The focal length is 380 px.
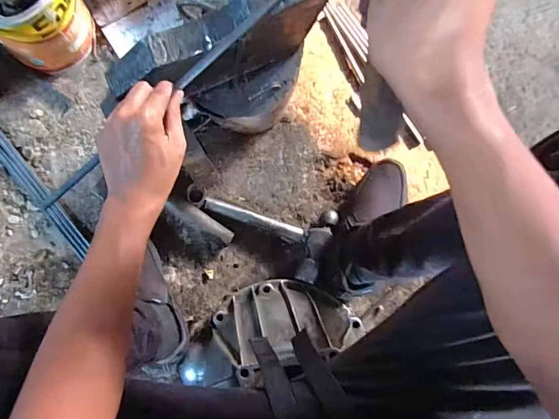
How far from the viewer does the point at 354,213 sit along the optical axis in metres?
0.699

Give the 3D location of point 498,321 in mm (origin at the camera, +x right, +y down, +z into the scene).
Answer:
(153, 79, 298)

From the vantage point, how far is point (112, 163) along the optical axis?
0.342 m

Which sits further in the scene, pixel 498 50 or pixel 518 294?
pixel 498 50

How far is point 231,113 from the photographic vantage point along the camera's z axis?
1.975ft

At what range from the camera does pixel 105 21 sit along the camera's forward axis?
732 mm

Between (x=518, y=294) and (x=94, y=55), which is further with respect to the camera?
(x=94, y=55)

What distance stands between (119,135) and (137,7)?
0.551 metres

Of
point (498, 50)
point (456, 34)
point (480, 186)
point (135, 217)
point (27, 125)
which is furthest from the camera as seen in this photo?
point (498, 50)

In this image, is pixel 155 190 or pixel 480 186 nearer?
pixel 480 186

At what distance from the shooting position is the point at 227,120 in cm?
62.7

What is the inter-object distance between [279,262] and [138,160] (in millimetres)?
463

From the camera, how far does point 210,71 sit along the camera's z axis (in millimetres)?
550

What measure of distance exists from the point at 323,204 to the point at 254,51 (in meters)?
0.347

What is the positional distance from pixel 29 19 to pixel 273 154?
1.541ft

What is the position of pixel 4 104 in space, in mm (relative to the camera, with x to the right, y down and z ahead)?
(-541, -208, 683)

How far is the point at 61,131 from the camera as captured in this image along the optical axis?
2.303 feet

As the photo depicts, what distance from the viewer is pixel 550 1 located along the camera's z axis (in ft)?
2.842

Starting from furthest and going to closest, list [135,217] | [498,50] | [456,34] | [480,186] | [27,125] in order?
1. [498,50]
2. [27,125]
3. [135,217]
4. [480,186]
5. [456,34]

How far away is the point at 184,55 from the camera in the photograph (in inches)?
16.20

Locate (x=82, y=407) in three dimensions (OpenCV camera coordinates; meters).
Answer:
(-0.143, 0.144, 0.263)

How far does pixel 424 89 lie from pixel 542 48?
2.620 ft

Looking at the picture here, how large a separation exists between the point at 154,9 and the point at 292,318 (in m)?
0.655
